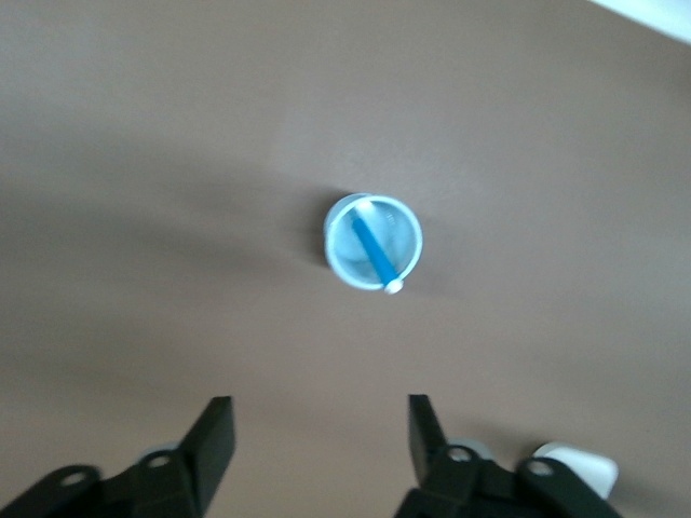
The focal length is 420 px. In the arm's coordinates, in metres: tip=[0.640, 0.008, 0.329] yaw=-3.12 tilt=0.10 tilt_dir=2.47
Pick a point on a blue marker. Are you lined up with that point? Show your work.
Blue marker: pixel (387, 274)
Spot straight below the gripper: (314, 262)
Gap right in the image ≈ 0.067 m
Gap up in the image ≈ 0.005 m (measured parallel to the ground, though from here the point appears below the landing spot)
Image right, in the arm's axes = (cos(yaw), sin(yaw)) = (cos(-3.12), sin(-3.12)) = (-1.000, -0.022)
Image up, in the arm's axes = (-sin(yaw), cos(yaw)) = (0.022, -1.000)
Move = gap right · image right + gap up · image up = 0.067 · (-1.000, -0.022) + 0.005 · (0.022, -1.000) = (-0.067, -0.006) m
New position = tip + move = (0.640, 0.008) + (-0.067, -0.006) = (0.573, 0.002) m
Length of the move = √((-0.067)² + (-0.006)²) = 0.067 m
Lined up (within 0.02 m)? 0.067 ≥ 0.02, so no
